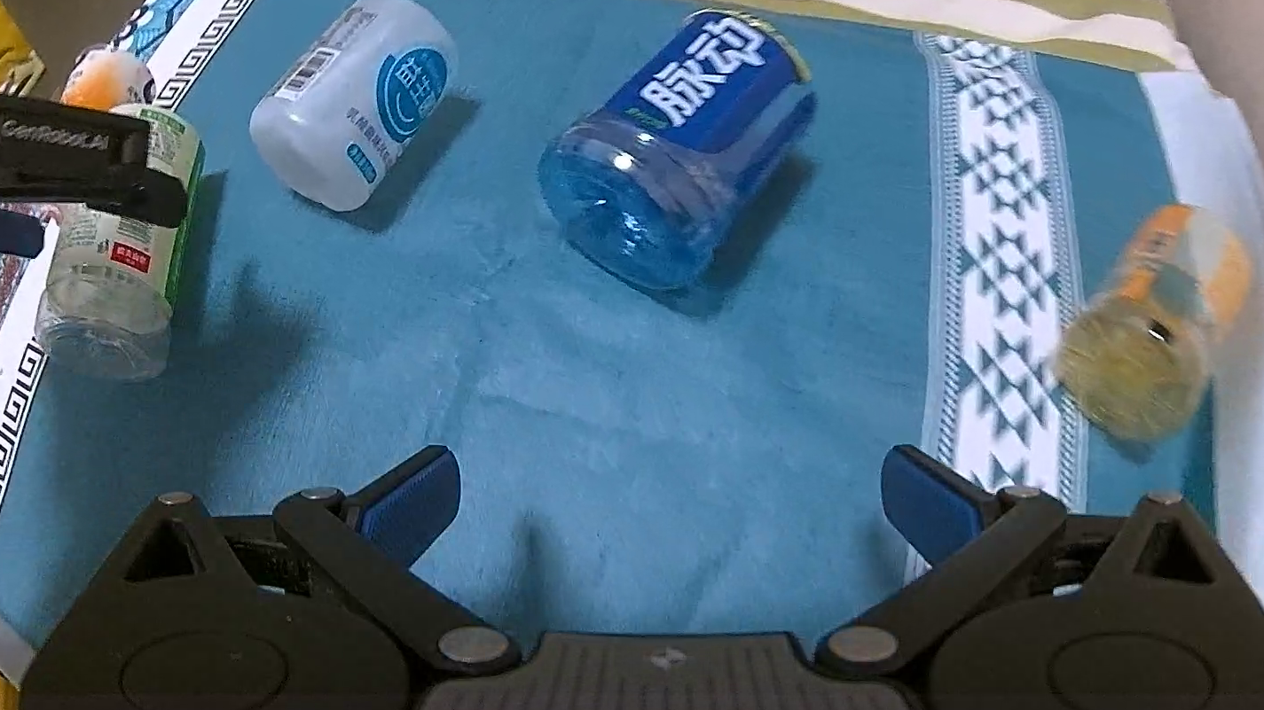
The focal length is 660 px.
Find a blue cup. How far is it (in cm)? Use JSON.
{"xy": [683, 151], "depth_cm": 19.0}
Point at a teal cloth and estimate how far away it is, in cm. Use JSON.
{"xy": [497, 319], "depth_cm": 23.0}
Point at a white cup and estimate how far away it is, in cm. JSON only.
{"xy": [359, 102], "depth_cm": 21.3}
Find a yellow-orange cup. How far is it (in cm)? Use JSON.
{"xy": [1158, 319], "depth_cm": 17.2}
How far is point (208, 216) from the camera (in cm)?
25.0
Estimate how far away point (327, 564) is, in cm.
6.9
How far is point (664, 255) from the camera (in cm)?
20.6
